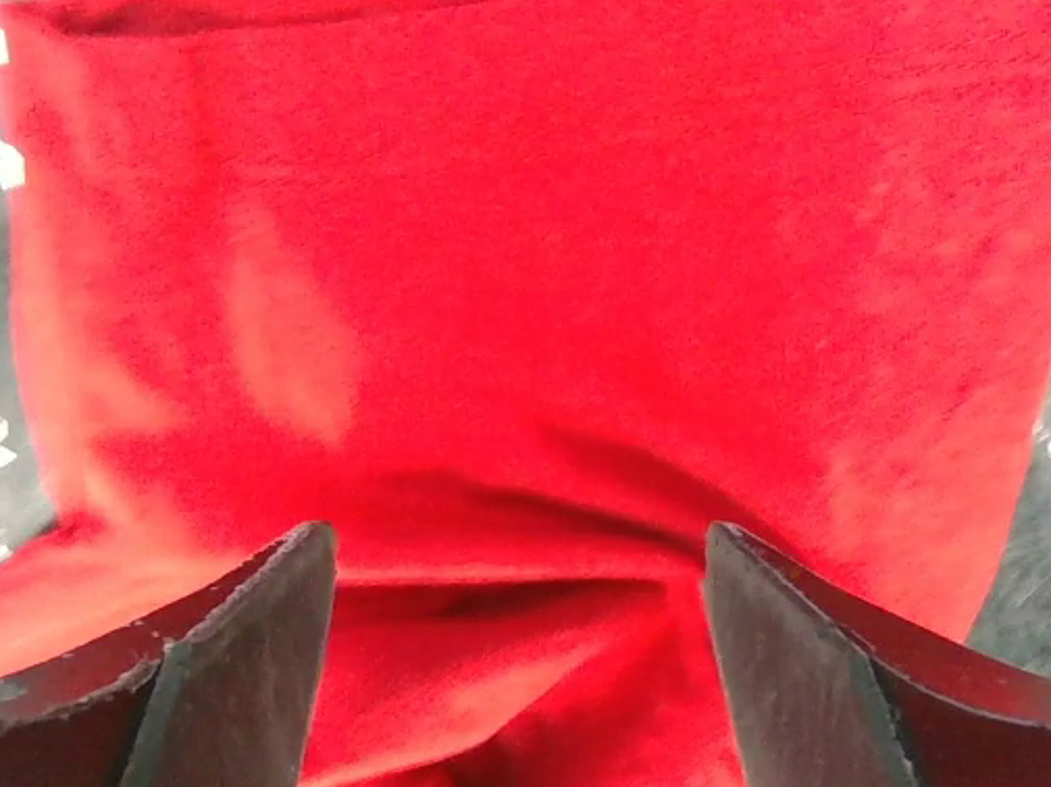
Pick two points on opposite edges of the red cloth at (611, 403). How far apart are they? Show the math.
Physical span ≈ 20.3 cm
Edges: (15, 267), (1015, 495)
Apparent span = √((1015 - 15)² + (495 - 267)²) = 1026 px
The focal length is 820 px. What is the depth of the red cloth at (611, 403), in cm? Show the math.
Depth = focal length · physical span / apparent span = 820 · 20.3 / 1026 = 16.2 cm
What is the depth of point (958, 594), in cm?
17.2
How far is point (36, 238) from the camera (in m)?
0.154
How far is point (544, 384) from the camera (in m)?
0.161
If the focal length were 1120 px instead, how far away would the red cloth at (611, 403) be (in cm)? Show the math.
Depth = focal length · physical span / apparent span = 1120 · 20.3 / 1026 = 22.2 cm
